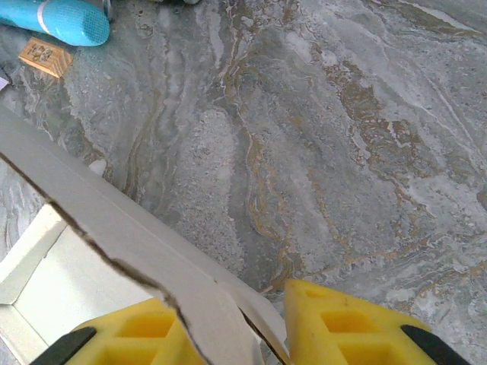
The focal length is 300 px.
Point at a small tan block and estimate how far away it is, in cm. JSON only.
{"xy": [46, 54], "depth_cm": 33.1}
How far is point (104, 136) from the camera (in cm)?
29.3
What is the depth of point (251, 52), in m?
0.280
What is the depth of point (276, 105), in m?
0.257
